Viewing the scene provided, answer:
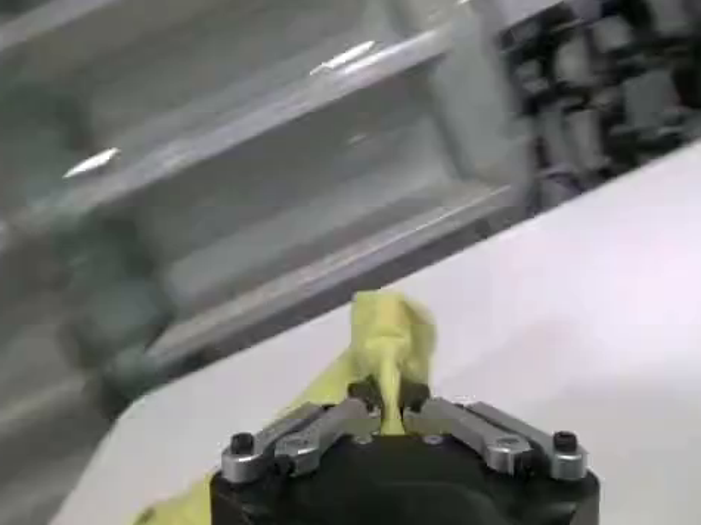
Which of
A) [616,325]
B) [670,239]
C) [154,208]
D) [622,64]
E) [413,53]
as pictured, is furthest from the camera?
[154,208]

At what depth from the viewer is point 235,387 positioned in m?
0.53

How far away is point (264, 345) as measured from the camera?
617mm

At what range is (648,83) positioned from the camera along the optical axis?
1.19 metres

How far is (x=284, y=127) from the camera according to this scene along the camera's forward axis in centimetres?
136.2

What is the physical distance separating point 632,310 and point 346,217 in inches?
42.77

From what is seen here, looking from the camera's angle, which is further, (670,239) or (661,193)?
(661,193)

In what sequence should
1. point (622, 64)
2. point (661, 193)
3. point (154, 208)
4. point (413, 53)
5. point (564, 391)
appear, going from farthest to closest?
point (154, 208)
point (622, 64)
point (413, 53)
point (661, 193)
point (564, 391)

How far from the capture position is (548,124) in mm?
1302

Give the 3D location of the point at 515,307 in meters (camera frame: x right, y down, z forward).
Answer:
(0.157, 0.043, 0.457)

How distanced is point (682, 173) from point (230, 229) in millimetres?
1089

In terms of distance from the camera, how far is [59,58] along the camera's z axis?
1.17 meters

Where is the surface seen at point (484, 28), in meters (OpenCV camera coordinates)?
(0.376, -0.652, 1.359)

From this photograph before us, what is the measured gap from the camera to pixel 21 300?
133.7cm

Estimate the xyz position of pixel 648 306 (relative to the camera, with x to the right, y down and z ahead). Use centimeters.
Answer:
(23.5, 3.4, 37.7)

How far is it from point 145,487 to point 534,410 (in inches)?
12.69

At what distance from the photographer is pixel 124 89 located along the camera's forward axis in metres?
1.33

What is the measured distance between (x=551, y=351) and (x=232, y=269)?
1.15 metres

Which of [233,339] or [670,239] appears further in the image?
[233,339]

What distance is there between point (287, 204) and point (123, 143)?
46.8cm

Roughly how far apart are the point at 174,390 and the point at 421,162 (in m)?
1.03

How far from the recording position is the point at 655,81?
1192mm

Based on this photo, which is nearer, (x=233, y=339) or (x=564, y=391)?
(x=564, y=391)
